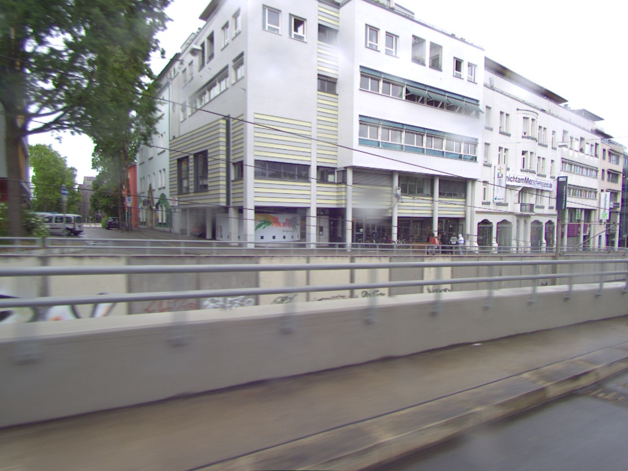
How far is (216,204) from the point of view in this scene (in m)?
31.5

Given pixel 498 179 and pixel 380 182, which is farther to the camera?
pixel 498 179

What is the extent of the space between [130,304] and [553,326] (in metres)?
9.86

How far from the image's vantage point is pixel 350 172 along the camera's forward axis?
1148 inches

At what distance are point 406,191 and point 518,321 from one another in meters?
28.0

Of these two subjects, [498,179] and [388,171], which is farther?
[498,179]

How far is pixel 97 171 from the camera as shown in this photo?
71.4 metres

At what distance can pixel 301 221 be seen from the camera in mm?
34109

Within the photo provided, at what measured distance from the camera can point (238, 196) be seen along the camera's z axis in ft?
85.0

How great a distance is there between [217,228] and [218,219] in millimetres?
662

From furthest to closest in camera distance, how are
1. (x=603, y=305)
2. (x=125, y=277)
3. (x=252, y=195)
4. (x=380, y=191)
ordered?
(x=380, y=191), (x=252, y=195), (x=125, y=277), (x=603, y=305)

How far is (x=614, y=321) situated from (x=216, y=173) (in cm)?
2401

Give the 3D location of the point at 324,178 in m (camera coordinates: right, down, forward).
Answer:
(0.70, -4.08, 28.93)

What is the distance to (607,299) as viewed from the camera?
23.4 feet

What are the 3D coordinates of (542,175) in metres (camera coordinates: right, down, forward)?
(27.29, -6.92, 47.56)

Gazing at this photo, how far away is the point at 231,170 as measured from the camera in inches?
1064

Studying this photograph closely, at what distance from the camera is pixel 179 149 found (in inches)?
1257

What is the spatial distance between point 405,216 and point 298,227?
9526 millimetres

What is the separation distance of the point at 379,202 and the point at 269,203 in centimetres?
875

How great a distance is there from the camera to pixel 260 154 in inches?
1005

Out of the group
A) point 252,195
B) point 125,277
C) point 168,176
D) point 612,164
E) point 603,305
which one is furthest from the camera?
point 612,164

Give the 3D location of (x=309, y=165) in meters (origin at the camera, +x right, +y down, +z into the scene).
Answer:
(-0.37, -4.81, 27.70)
